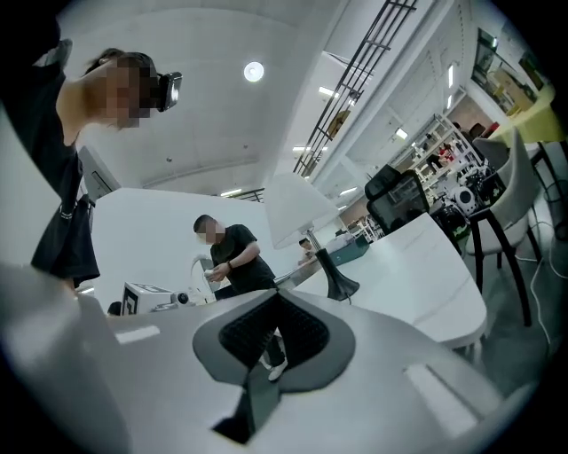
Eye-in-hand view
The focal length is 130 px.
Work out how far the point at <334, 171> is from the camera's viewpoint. 3409 mm
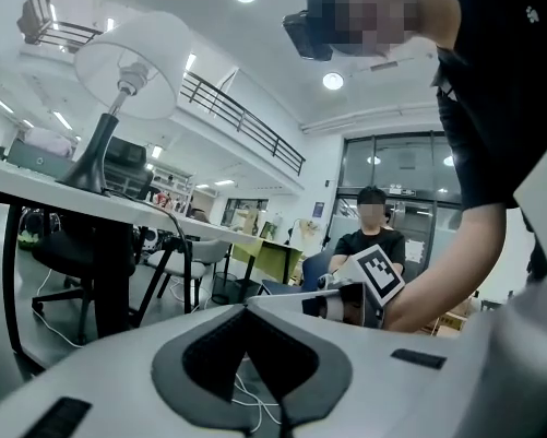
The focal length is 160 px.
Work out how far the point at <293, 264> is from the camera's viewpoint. 1721 mm
